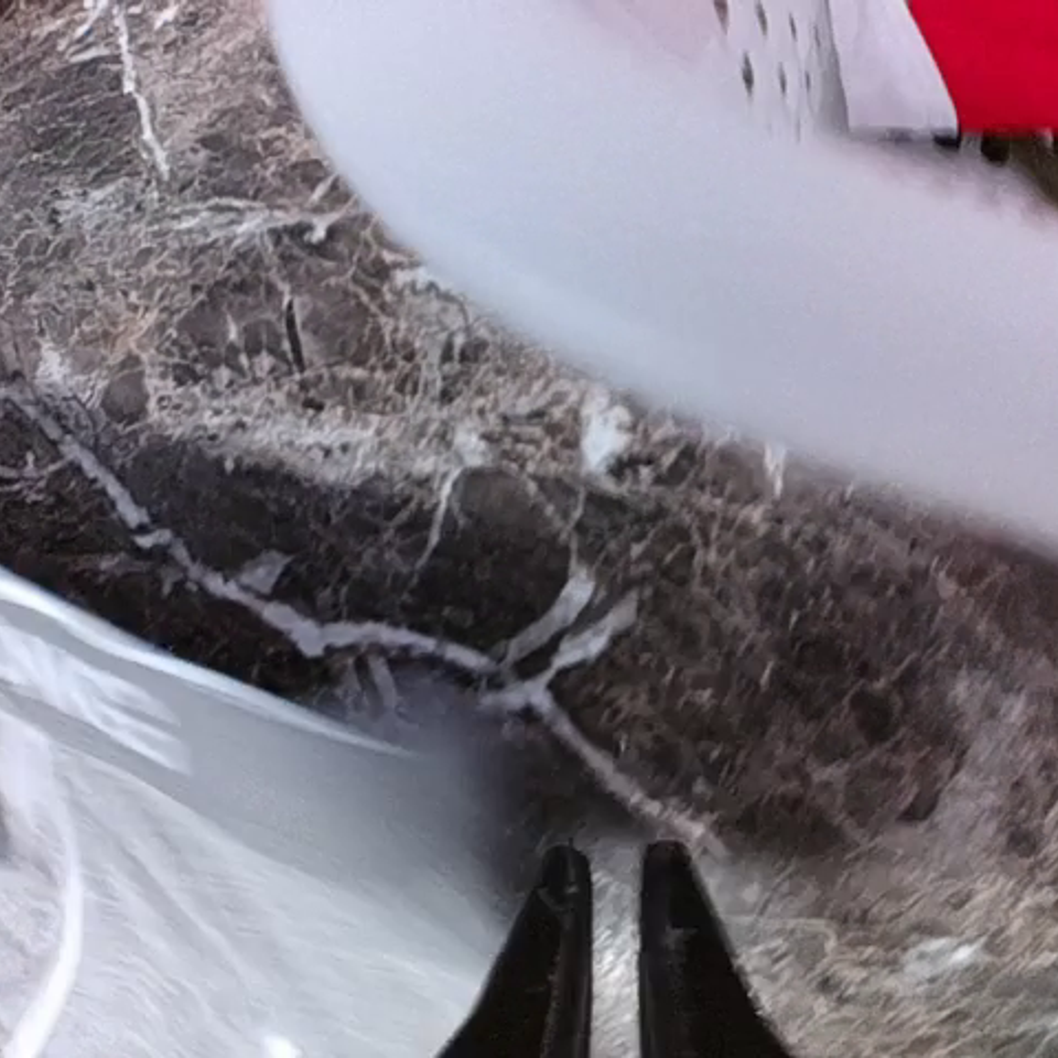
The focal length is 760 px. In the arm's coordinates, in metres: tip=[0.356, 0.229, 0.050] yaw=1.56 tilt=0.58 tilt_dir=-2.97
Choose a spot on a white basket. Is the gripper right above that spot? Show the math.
White basket: at (457, 104)
Where the gripper would land: (638, 838)
Error right in the image: about -0.034 m
Error up in the image: about 0.143 m
Image right, in the arm's axes = (cos(yaw), sin(yaw)) = (cos(1.56), sin(1.56)) = (0.011, 1.000)
Image up, in the arm's axes = (-sin(yaw), cos(yaw)) = (-1.000, 0.011)
Move = error right * image right + error up * image up = -0.034 * (0.011, 1.000) + 0.143 * (-1.000, 0.011) = (-0.143, -0.032) m
Target = tip + move = (0.356, 0.229) + (-0.143, -0.032) = (0.213, 0.197) m
Distance to move = sqrt((-0.143)^2 + (-0.032)^2) = 0.147 m
Lined up (within 0.02 m)? 0.147 >= 0.02, so no
